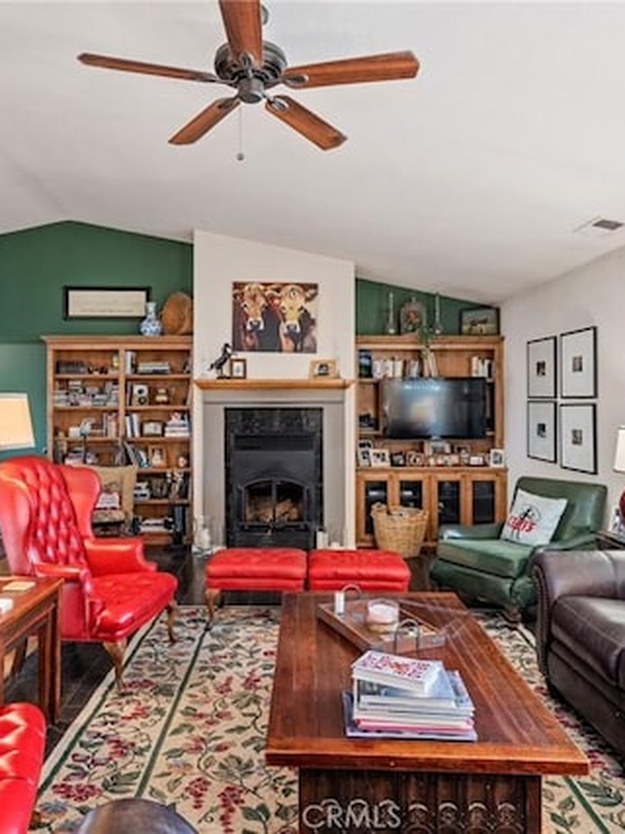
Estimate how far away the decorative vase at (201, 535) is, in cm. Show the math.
Opposite edges: (204, 516), (201, 555)
Real size: about 36.6 cm
Apparent size = sqrt((204 - 201)^2 + (555 - 516)^2) = 39 px
Focal length: about 660 px
Depth = focal length * real size / apparent size = 660 * 36.6 / 39 = 619.4 cm
